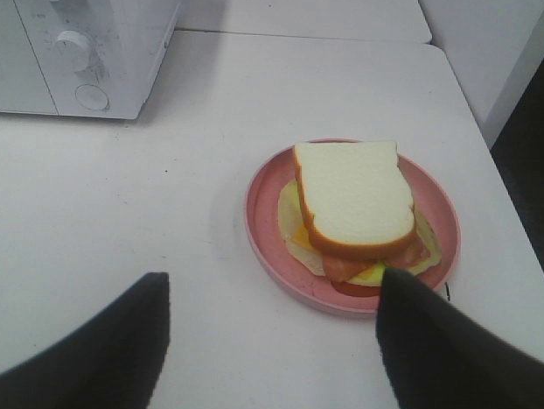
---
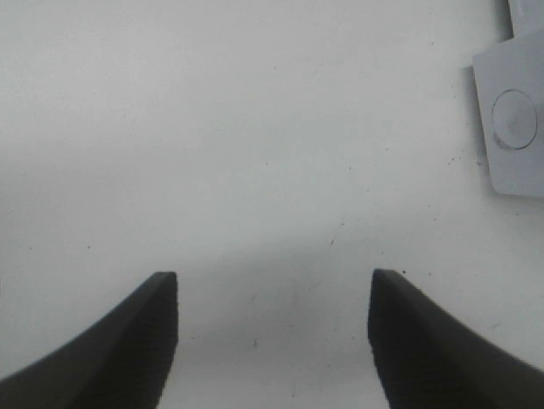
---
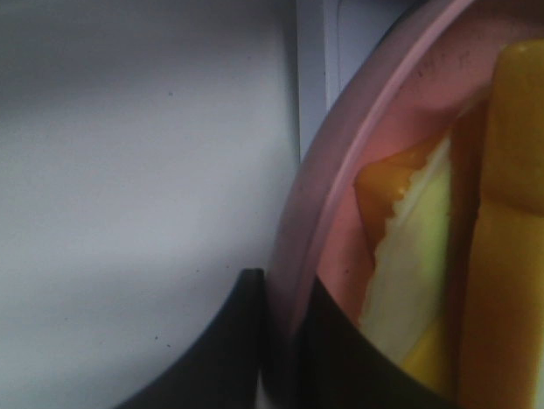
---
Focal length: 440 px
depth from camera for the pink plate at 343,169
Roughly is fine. 0.08 metres
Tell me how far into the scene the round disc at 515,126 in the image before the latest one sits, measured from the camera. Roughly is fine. 0.26 metres
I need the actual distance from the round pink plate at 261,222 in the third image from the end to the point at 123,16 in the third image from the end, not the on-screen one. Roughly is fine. 0.25 metres
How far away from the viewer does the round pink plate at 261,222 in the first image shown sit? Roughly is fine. 0.43 metres
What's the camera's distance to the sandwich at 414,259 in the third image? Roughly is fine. 0.12 metres
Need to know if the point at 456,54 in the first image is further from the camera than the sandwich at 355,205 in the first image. yes
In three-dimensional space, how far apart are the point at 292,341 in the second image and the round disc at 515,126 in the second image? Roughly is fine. 0.19 metres
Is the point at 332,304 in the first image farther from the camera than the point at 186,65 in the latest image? yes
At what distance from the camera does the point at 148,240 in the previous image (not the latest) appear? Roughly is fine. 0.26 metres
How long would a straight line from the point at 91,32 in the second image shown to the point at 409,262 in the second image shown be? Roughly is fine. 0.25 metres
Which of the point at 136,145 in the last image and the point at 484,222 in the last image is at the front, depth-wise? the point at 484,222 in the last image
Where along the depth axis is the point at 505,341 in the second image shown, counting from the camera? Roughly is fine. 0.33 metres
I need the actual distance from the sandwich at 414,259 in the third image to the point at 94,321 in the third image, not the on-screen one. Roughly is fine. 0.15 metres
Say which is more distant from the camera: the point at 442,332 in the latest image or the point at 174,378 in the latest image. the point at 442,332 in the latest image
